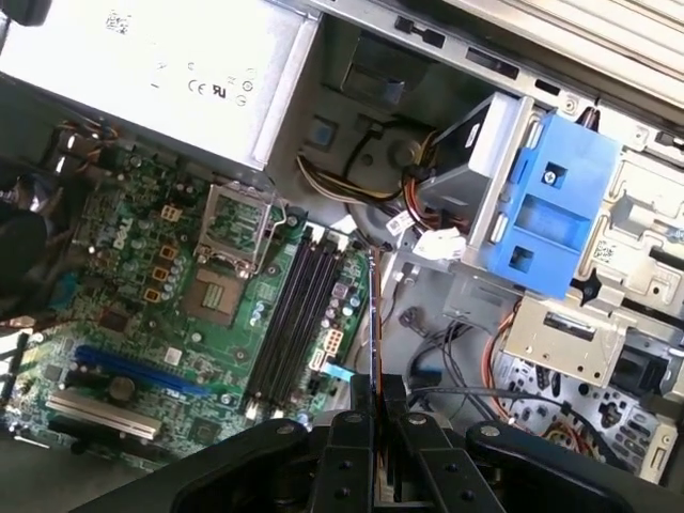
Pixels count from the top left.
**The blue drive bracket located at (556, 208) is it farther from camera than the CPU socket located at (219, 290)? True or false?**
False.

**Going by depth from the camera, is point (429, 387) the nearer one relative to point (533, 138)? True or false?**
False.

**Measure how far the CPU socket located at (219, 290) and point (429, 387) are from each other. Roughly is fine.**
185 millimetres.

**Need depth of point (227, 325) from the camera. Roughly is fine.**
345 millimetres.

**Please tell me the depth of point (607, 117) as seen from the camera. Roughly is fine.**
206 millimetres.

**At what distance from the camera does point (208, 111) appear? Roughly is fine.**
200 millimetres.

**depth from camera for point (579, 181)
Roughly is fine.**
203 millimetres.

